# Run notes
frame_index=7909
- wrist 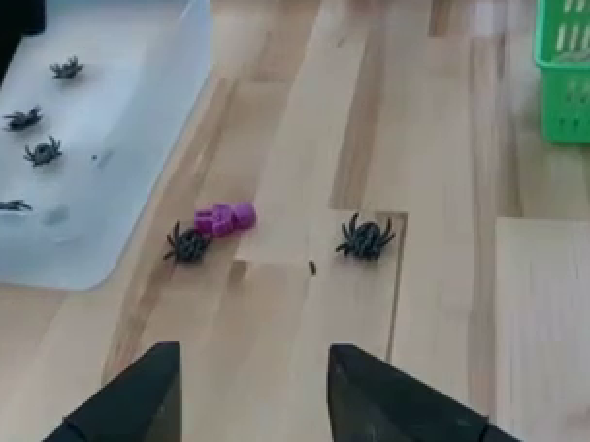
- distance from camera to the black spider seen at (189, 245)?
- 35 cm
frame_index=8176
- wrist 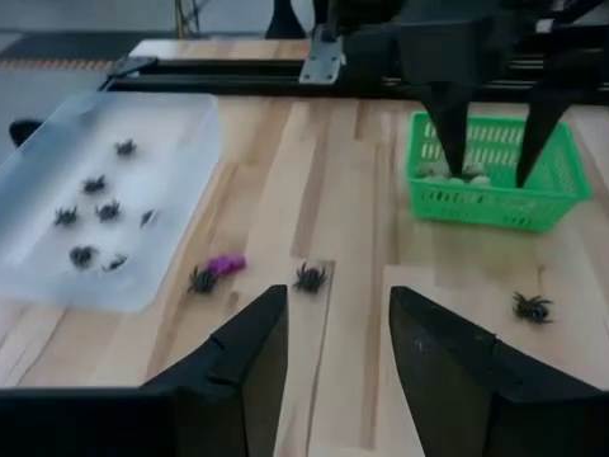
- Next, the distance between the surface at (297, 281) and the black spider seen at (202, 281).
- 8 cm
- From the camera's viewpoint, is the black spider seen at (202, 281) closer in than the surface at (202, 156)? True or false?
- true
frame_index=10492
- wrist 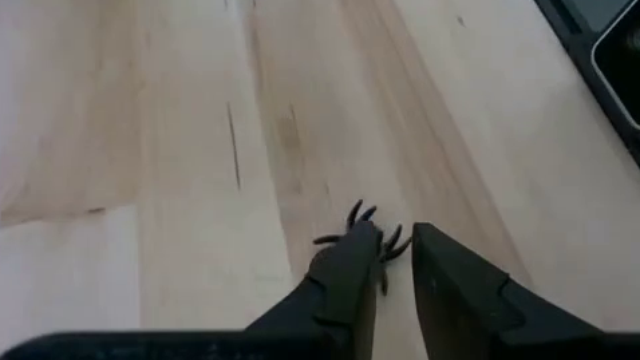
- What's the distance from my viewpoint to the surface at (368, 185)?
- 16 cm
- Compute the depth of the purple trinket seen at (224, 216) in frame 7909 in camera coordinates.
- 35 cm
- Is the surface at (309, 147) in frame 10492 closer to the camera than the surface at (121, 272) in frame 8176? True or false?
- true
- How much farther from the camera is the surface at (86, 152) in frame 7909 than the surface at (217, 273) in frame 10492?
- 28 cm
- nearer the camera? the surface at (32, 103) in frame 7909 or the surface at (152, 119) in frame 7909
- the surface at (152, 119) in frame 7909
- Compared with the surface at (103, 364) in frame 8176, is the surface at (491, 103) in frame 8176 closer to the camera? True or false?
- false
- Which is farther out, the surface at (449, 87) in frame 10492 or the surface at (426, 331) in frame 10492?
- the surface at (449, 87) in frame 10492
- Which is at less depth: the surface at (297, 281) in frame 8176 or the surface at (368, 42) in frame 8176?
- the surface at (368, 42) in frame 8176
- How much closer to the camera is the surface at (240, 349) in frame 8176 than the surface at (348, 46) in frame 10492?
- 12 cm
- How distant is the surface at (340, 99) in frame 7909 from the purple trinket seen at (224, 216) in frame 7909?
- 13 cm
